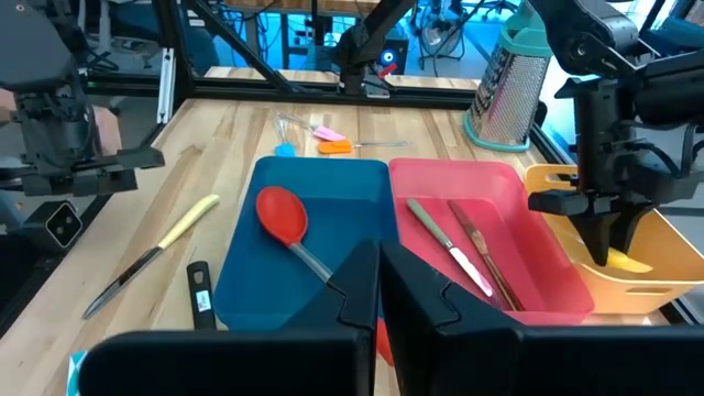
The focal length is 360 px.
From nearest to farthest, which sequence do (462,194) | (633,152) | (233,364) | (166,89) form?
1. (233,364)
2. (633,152)
3. (462,194)
4. (166,89)

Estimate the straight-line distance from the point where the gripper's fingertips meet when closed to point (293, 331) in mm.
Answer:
75

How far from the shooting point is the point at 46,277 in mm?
405

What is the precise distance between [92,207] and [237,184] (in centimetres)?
19.5

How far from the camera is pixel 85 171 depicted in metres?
0.349

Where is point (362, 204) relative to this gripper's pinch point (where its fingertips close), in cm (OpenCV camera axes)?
(0.8, -0.5, 42.6)

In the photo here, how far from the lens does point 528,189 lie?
48.7cm

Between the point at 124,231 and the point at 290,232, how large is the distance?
219 millimetres

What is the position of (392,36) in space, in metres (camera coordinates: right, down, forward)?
(0.280, -1.048, 2.366)

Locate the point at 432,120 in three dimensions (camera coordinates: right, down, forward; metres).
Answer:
(0.173, -0.155, 0.747)

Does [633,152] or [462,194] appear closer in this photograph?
[633,152]

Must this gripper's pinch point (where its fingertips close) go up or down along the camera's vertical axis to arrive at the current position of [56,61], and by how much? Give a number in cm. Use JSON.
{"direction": "up", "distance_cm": 13.4}

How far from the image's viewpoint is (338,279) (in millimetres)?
77

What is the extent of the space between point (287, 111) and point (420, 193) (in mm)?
350

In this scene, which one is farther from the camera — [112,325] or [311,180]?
[311,180]

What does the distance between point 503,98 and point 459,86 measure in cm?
25.4

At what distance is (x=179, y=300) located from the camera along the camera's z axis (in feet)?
1.292

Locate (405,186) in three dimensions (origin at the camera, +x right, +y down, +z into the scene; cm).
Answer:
(8.3, -1.2, 53.8)

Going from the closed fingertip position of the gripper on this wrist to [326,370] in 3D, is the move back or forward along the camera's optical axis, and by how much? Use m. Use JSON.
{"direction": "back", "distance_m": 0.074}

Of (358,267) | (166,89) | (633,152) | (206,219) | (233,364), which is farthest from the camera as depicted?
(166,89)

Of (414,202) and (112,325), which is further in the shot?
(414,202)

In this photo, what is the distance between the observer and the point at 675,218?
1.833 metres

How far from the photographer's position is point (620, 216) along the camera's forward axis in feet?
1.329

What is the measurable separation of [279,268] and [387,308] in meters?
0.363

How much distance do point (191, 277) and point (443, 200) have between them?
0.366 m

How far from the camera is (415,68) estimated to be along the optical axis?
9.962 feet

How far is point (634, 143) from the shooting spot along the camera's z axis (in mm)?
362
